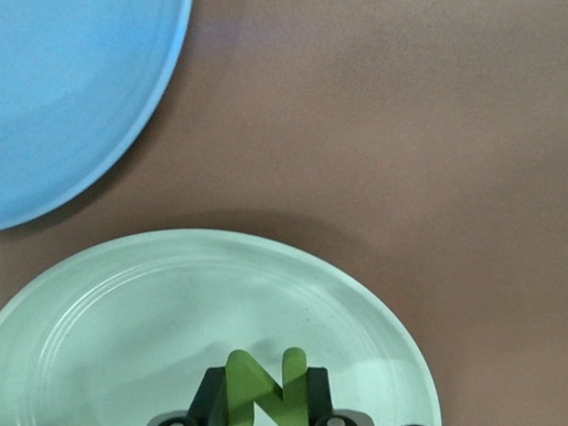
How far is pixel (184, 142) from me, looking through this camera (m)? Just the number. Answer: 0.174
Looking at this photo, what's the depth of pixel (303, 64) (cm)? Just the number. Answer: 16.6
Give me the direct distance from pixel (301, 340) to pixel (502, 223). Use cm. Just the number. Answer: 10.1
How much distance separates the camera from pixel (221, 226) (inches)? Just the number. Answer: 7.2
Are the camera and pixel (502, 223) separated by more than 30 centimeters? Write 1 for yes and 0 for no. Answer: 0
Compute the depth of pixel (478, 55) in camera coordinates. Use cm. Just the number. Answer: 16.5
